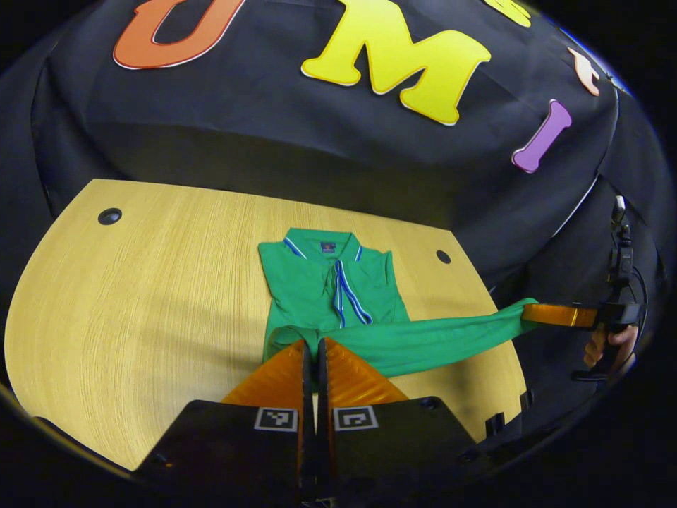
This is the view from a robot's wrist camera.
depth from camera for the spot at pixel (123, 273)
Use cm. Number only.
23.5
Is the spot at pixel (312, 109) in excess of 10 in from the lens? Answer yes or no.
Yes.
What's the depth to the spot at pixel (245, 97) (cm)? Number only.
31.1
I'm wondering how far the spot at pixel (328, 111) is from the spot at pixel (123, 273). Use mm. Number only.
505
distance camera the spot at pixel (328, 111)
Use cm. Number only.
37.3
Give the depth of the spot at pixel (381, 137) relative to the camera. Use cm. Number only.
43.5
